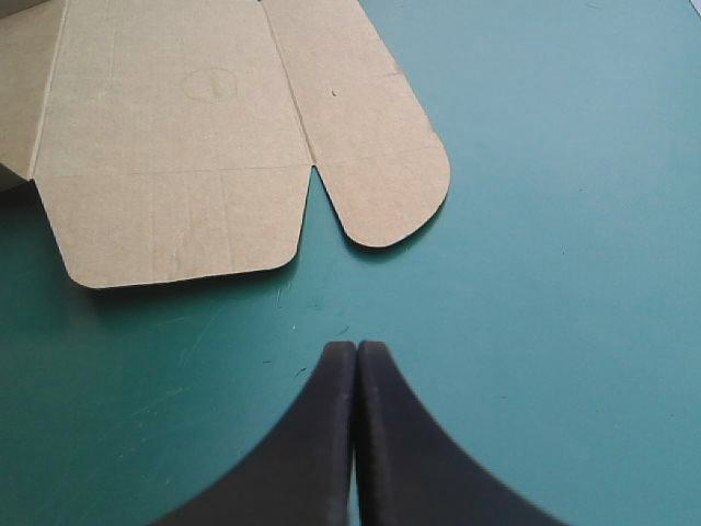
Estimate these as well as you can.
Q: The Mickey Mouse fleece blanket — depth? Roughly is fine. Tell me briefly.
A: This image doesn't seem to have a Mickey Mouse fleece blanket in it.
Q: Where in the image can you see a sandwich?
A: No sandwich in view, so I can't say.
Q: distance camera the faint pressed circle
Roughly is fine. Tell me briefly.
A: It's roughly 0.45 m from the lens.
